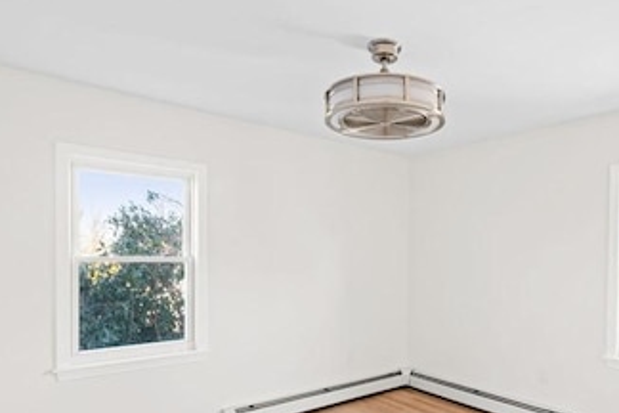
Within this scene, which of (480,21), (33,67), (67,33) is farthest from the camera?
(33,67)

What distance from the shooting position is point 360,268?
4.84 meters

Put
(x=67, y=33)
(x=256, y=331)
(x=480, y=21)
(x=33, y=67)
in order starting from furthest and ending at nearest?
(x=256, y=331) > (x=33, y=67) > (x=67, y=33) > (x=480, y=21)

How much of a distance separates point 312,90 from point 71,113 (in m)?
1.52

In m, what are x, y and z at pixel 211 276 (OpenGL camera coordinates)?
(-0.71, -0.57, -3.99)

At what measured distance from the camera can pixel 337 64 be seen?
2941 mm

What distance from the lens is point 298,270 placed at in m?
4.45

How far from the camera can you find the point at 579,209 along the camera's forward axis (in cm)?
350

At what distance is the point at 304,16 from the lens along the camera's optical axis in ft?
8.00

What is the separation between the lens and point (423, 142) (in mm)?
4593

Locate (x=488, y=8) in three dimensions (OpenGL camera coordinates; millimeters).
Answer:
(812, 870, -2208)

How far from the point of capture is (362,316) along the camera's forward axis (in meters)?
4.80

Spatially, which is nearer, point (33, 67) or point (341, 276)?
point (33, 67)

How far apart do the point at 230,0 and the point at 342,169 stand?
101 inches

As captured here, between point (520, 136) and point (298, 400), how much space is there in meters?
2.98

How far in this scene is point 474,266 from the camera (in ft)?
14.3

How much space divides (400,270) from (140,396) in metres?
2.69

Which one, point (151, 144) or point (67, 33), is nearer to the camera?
point (67, 33)

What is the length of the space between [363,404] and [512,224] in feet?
7.11

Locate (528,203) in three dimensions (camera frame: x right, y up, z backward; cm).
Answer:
(186, 3, -391)

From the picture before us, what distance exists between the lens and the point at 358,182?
16.0 feet

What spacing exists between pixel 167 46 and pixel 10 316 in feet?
6.13

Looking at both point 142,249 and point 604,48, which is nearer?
point 604,48
